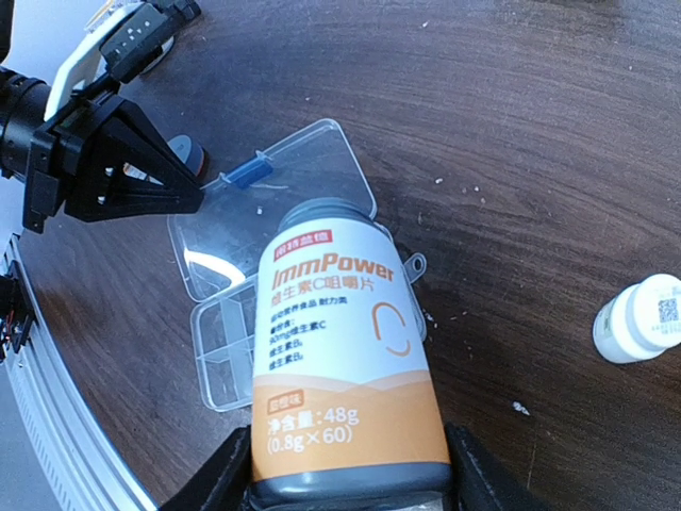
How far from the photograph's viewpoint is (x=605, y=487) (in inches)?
4.21

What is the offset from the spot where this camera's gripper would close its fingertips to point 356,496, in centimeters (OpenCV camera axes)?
(0.1, -0.5, -3.0)

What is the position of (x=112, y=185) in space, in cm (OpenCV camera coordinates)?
(-14.1, -4.0, 18.4)

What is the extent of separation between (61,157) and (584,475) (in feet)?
0.94

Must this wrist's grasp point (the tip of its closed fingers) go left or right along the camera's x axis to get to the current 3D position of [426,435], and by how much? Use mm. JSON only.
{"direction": "right", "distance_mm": 17}

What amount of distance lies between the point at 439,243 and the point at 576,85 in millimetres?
139

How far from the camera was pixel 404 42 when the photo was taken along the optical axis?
245 millimetres

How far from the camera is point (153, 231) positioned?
10.93 inches

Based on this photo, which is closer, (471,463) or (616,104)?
(471,463)

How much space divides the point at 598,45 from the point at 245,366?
0.32 m

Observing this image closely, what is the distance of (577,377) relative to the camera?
132 millimetres

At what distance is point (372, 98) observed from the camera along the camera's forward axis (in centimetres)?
23.4

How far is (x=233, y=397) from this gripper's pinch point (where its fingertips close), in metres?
0.12

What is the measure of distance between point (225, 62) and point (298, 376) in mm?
369

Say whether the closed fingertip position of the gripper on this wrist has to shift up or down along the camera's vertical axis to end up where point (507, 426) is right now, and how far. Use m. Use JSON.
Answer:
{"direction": "down", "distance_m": 0.022}

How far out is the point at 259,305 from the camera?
10.8 cm

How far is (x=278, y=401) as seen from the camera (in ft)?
0.26

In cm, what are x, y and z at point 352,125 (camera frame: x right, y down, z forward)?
(0.5, -8.5, 23.1)

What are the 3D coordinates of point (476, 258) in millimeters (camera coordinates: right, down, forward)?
(64, 3, 170)

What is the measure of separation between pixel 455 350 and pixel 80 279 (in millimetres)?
364

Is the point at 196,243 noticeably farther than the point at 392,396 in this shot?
Yes

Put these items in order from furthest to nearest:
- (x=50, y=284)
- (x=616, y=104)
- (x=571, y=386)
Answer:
(x=50, y=284)
(x=616, y=104)
(x=571, y=386)

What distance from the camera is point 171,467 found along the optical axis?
0.628ft

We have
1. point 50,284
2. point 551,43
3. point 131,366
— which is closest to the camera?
point 551,43

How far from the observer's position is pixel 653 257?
13.2 cm

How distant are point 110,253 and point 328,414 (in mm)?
320

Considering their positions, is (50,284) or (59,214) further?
(59,214)
